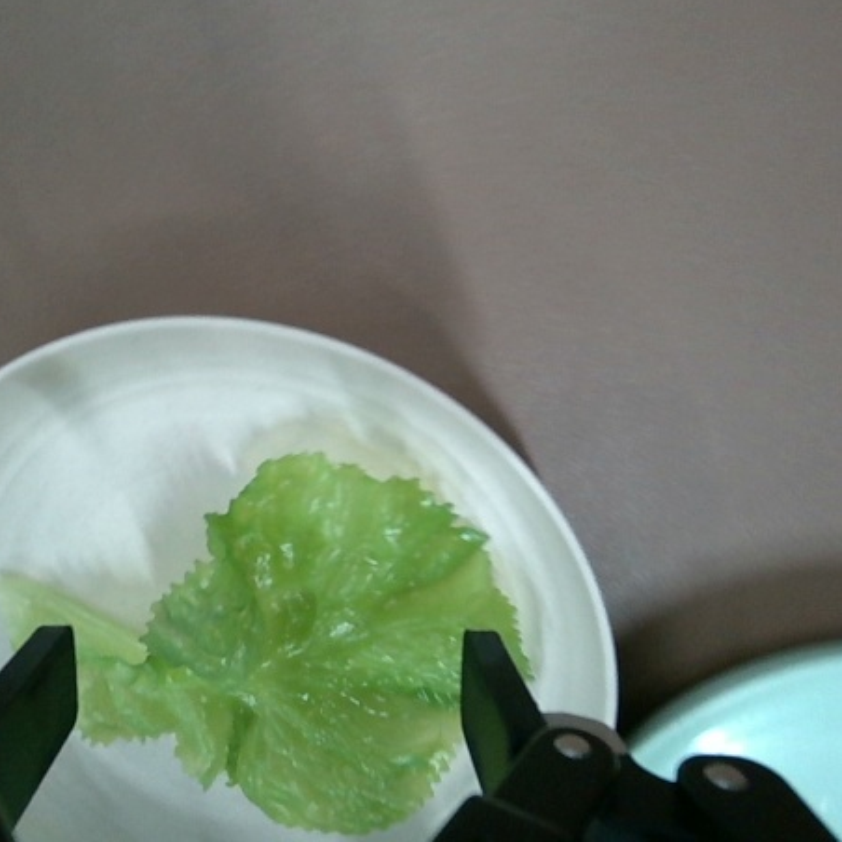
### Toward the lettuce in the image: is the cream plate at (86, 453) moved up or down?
Down

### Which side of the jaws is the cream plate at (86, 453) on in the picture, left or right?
Left

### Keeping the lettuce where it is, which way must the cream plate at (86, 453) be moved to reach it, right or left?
Right

